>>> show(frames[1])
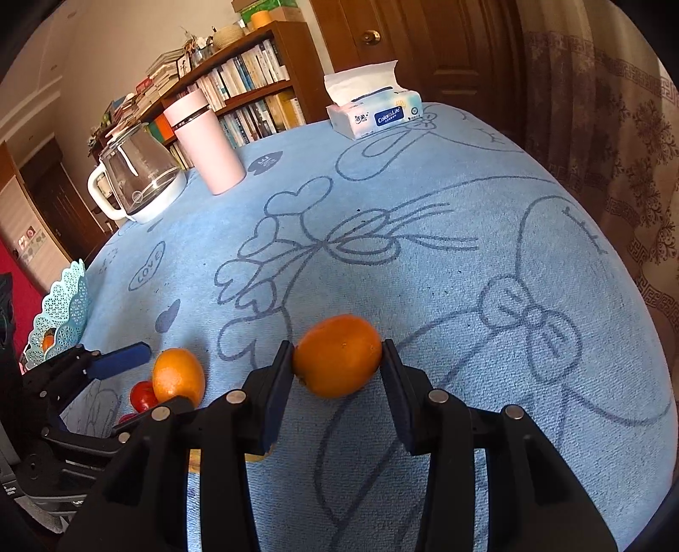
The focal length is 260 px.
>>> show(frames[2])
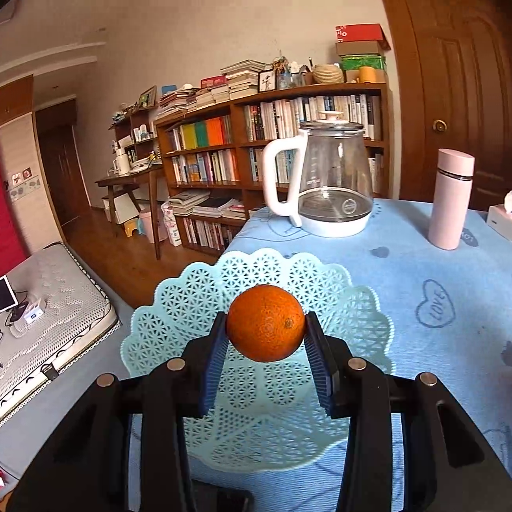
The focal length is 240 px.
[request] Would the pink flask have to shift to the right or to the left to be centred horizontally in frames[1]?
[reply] right
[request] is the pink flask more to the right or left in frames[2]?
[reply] right
